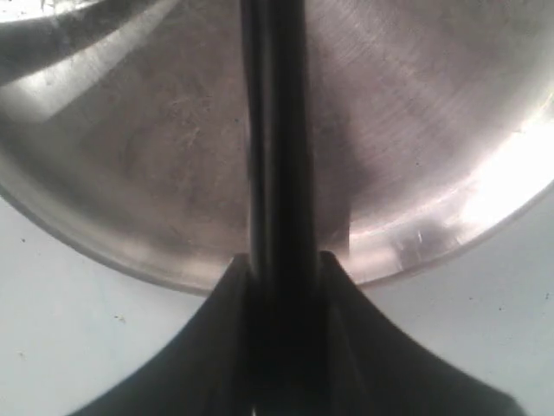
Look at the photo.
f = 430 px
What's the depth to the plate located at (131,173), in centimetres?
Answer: 16.8
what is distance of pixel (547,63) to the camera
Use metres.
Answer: 0.151
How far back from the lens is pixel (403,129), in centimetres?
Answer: 15.8
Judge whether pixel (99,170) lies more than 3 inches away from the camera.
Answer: Yes.
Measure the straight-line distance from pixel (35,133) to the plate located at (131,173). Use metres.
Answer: 0.039
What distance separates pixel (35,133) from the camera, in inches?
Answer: 6.6
